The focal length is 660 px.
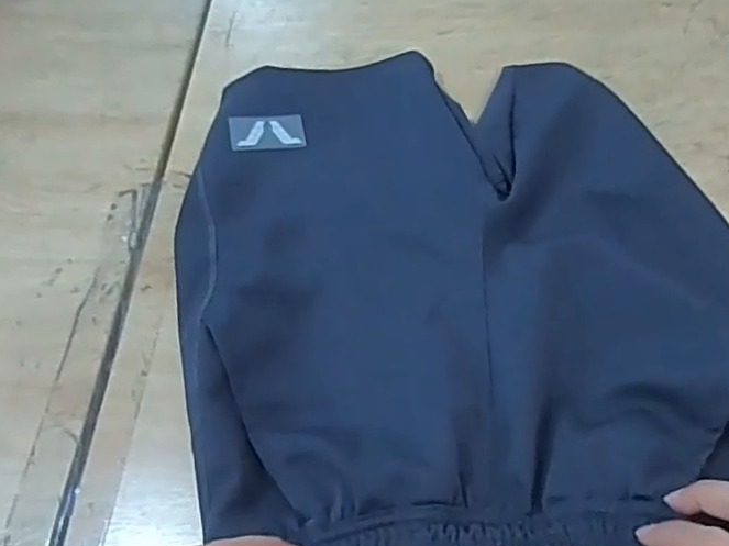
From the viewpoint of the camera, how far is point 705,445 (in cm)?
35.0

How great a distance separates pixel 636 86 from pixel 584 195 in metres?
0.145

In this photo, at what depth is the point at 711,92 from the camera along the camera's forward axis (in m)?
0.504

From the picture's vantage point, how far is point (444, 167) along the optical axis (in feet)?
1.550

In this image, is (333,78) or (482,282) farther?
(333,78)

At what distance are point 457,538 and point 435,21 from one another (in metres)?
0.420

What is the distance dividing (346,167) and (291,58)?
0.137 metres

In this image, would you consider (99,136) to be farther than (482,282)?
Yes

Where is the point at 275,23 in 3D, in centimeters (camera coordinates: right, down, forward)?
(-7.6, -21.8, 59.1)

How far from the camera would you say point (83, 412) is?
1.436 feet

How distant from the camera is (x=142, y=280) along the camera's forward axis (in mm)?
478

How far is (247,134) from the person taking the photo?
504mm

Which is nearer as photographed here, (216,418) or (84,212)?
(216,418)

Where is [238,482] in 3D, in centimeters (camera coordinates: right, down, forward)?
(-7.0, 11.8, 37.5)

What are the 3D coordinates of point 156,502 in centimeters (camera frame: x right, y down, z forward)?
(-12.4, 13.8, 40.6)

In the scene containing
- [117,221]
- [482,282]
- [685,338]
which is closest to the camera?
[685,338]

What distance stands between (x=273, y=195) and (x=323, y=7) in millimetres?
213

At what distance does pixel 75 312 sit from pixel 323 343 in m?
0.181

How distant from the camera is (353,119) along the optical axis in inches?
20.12

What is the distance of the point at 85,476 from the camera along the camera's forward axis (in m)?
0.415

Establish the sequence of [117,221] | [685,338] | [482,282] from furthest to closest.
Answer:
[117,221], [482,282], [685,338]

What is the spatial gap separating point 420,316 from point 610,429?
0.133 meters

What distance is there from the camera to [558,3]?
0.557 meters
